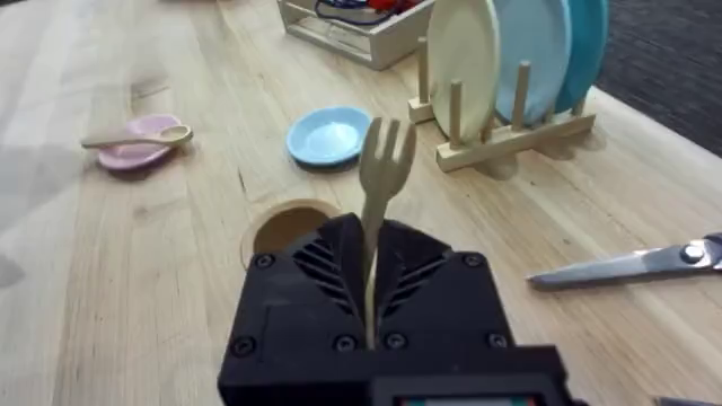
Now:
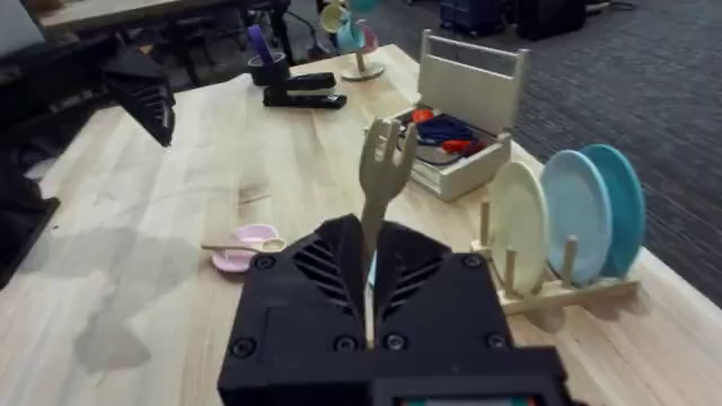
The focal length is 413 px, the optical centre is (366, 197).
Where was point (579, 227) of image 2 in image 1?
[533, 54]
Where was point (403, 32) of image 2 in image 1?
out of view
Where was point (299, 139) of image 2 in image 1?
[202, 26]
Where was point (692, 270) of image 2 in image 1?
hidden
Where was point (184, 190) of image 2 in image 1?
[61, 93]
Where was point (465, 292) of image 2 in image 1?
on the gripper
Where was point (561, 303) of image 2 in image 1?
[512, 150]
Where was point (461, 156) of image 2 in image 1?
[392, 13]
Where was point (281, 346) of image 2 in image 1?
on the gripper
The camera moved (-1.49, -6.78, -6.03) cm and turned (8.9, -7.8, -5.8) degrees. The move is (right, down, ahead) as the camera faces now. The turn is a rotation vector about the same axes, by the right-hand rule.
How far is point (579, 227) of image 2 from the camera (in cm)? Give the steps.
Same point in image 1: (533, 54)
Lens distortion: small
With the camera's turn undone = (533, 54) rotated by (-8.9, 7.8, 5.8) degrees = (606, 136)
Shift in y = 136 - 227 = -91 px
Pixels from centre = 136 - 197 = -61 px
Depth = (focal length * move down - pixels from centre * move ahead) / shift = (413 * (-6.78) - (-61) * (-6.03)) / (-91) = (-2800.14 - 367.83) / (-91) = -3167.97 / (-91) = 34.8 cm
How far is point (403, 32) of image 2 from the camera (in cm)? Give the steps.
Same point in image 1: out of view, so can't triangulate
Depth by eye ≈ 430.3 cm
